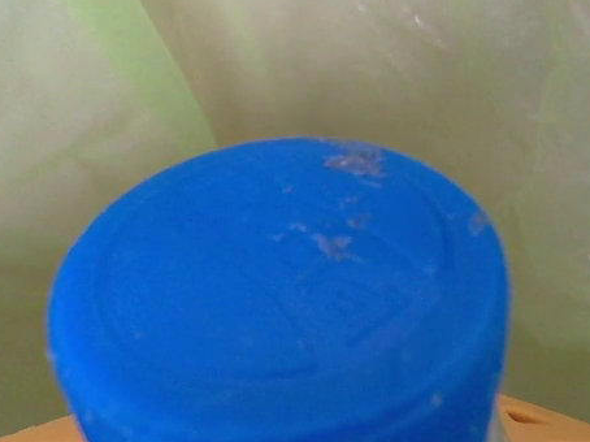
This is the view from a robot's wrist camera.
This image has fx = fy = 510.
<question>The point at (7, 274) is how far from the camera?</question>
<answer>roughly 0.170 meters</answer>
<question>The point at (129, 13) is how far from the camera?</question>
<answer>roughly 0.124 meters</answer>
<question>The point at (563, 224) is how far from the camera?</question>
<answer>roughly 0.130 meters</answer>
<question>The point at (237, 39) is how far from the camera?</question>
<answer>roughly 0.140 meters</answer>
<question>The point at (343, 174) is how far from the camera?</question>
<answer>roughly 0.070 meters</answer>
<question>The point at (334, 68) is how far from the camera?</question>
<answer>roughly 0.143 meters</answer>
